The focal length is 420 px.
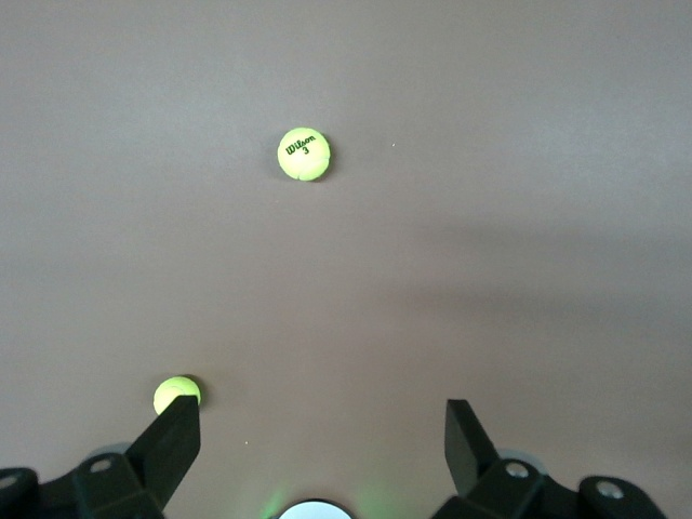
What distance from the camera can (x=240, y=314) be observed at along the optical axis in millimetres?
649

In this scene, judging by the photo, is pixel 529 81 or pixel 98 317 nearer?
pixel 529 81

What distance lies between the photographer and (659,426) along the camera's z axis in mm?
665

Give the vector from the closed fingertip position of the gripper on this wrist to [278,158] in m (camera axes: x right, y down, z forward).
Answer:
(-0.084, -0.203, 0.393)

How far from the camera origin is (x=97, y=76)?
582mm

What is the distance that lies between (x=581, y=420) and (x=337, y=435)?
39.3 cm

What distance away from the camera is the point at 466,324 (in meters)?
0.640

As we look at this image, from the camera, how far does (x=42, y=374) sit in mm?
682

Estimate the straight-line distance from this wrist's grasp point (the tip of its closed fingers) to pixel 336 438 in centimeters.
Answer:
57.1

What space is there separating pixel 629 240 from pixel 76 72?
82.5 cm

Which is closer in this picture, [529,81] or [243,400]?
[529,81]

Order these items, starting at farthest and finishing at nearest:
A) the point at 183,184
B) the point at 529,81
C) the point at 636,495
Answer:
the point at 183,184 → the point at 529,81 → the point at 636,495

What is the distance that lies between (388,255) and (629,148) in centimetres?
36.7

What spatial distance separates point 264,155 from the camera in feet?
1.960

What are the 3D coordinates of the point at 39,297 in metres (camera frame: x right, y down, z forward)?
(-0.488, 0.053, 0.654)

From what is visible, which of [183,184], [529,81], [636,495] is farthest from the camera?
[183,184]

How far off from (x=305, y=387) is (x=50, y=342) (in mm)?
418

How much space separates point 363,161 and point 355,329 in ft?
0.826

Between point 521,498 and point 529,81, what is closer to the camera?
point 521,498

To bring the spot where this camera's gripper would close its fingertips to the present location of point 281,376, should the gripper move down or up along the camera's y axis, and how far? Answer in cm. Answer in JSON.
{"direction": "down", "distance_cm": 11.8}

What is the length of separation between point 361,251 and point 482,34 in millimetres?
336

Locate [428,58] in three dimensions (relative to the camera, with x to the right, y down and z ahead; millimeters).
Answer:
(107, -278, 563)

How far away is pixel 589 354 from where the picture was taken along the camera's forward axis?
25.33 inches

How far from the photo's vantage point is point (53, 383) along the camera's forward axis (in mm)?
685

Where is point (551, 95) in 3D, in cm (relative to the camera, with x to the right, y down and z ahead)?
(27.7, -23.0, 56.8)

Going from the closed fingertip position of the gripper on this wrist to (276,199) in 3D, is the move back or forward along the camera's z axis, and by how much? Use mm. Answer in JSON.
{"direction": "forward", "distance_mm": 446}

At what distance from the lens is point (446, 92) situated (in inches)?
22.50
